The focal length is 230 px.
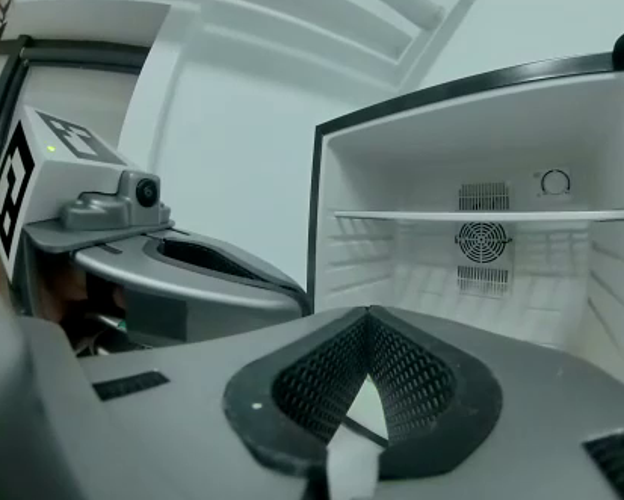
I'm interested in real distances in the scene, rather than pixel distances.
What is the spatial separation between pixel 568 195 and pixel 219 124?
37.58 inches

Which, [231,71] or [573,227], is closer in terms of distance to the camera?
[573,227]

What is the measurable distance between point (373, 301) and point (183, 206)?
0.64 m

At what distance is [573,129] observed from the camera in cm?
13.4

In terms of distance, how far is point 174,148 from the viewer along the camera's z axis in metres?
0.67

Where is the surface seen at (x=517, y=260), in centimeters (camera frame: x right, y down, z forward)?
(35.0, 3.8, 30.2)

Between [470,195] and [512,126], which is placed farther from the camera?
[470,195]

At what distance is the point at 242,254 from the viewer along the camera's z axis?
0.466 feet

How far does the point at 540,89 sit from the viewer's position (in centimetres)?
10.4

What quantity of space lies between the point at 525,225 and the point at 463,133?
210 millimetres

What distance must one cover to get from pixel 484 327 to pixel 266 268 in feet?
1.44

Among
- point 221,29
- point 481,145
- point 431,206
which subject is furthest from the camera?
point 221,29

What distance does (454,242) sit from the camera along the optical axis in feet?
1.27

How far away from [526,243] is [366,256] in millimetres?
294

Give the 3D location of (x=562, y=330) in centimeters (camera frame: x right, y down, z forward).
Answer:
(40.4, 17.0, 24.6)

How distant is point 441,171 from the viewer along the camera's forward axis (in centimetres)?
38.6

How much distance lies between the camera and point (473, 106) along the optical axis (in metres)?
0.17

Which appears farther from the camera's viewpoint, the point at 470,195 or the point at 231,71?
the point at 231,71

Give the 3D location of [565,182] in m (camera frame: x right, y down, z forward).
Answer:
(0.402, -0.087, 0.213)

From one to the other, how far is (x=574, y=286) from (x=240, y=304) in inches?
18.38

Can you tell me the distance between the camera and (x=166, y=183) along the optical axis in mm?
680

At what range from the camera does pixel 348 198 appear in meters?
0.37

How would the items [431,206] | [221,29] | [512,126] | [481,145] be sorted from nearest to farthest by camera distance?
[512,126], [481,145], [431,206], [221,29]
